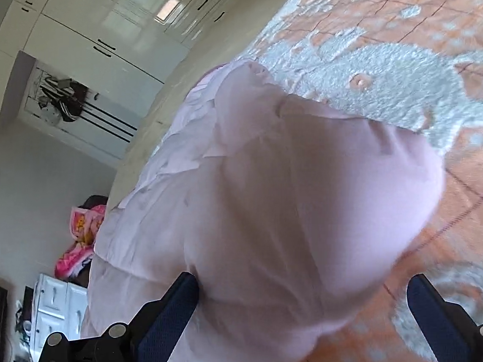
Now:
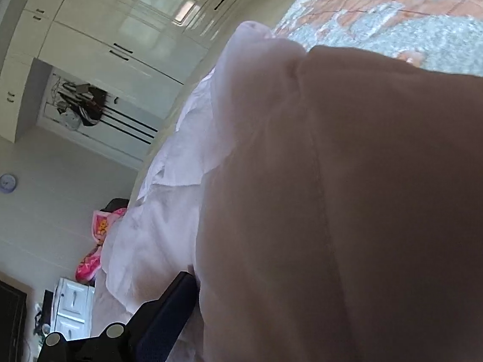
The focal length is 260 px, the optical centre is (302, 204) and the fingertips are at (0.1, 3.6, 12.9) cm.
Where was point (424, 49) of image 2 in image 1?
[373, 73]
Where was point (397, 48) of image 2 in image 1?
[353, 71]
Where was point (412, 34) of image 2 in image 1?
[367, 59]
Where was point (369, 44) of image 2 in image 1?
[332, 66]
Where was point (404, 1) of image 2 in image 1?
[366, 27]
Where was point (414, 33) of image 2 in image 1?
[368, 58]
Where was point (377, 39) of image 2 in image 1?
[339, 62]
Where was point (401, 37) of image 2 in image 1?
[358, 61]
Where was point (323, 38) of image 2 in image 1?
[296, 55]
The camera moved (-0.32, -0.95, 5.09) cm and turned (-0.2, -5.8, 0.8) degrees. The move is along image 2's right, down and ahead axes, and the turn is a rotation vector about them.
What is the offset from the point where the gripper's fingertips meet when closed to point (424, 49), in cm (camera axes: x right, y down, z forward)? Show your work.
Same point in image 1: (373, 73)
Lens distortion: too large to triangulate
Depth by eye ≈ 13.6 cm
Right of the camera ≈ 8.1 cm
Down from the camera ≈ -10.3 cm
Offset = (right, down, depth) - fingertips = (8.1, -10.3, 13.6) - (0.1, 3.6, 12.9) = (8.0, -13.9, 0.7) cm
Between the fingers? no
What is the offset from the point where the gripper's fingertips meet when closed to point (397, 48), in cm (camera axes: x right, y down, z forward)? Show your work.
Same point in image 1: (353, 71)
Lens distortion: too large to triangulate
Depth by eye ≈ 15.5 cm
Right of the camera ≈ 6.9 cm
Down from the camera ≈ -11.4 cm
Offset = (right, down, depth) - fingertips = (6.9, -11.4, 15.5) - (0.1, 3.6, 12.9) = (6.8, -15.0, 2.6) cm
Between the fingers? no
